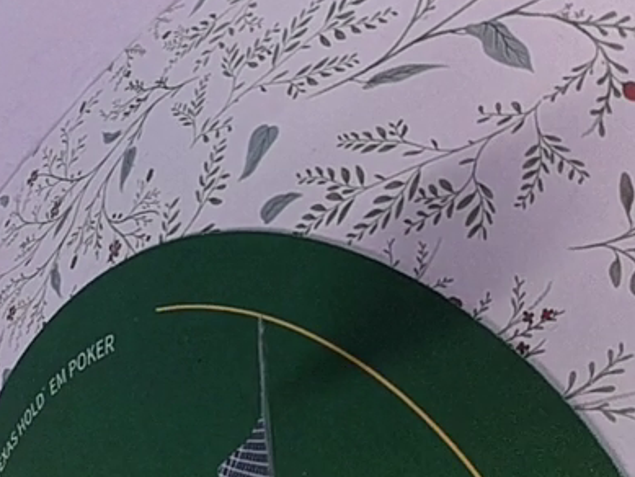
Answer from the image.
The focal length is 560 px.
The surface at (30, 62) has a depth from the camera of 16 in.
Straight-line distance, the surface at (461, 53) to the surface at (459, 298): 4 in.
The distance between the camera and the surface at (482, 370) comes out to 7 in.
Of the surface at (26, 154) and the surface at (461, 53), the lower depth value goes to the surface at (461, 53).
The depth of the surface at (335, 391) is 8 in.
